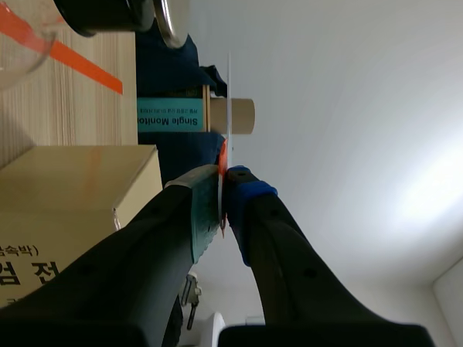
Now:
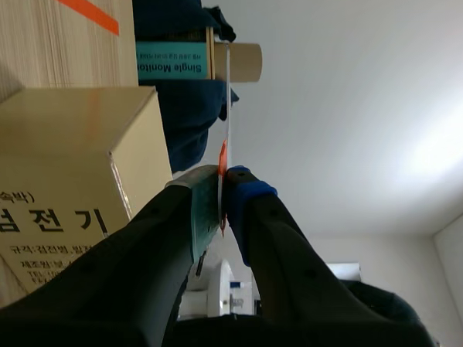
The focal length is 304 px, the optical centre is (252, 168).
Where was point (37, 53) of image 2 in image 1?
[49, 114]
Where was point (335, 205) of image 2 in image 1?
[331, 252]
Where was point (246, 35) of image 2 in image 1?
[241, 91]
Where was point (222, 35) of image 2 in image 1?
[218, 91]
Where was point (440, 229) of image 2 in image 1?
[439, 276]
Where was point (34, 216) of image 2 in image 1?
[36, 268]
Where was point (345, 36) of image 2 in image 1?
[332, 90]
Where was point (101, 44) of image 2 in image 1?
[106, 102]
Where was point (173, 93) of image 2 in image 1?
[170, 144]
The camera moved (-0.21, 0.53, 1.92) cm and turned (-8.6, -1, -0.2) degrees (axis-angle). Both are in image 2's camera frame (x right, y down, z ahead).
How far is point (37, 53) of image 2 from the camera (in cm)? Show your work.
Match in image 1: (49, 114)
Lens distortion: small
Corrected for the turn = (49, 114) rotated by (8.6, 1, 0.2) degrees = (49, 65)
Shift in x = 49 − 37 = 12 px
Pixels from centre = 49 − 252 = -203 px
Depth = (focal length × move right − pixels from centre × move ahead) ÷ shift = (304 × (-0.21) − (-203) × 1.92) ÷ 12 = (-63.84 − (-389.76)) ÷ 12 = 325.92 ÷ 12 = 27.2 cm
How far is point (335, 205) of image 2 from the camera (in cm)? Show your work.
Match in image 1: (331, 252)
Lens distortion: small
Corrected for the turn = (331, 252) rotated by (8.6, 1, 0.2) degrees = (334, 205)
Shift in x = 334 − 335 = -1 px, too small to triangulate
Depth ≈ 210.8 cm
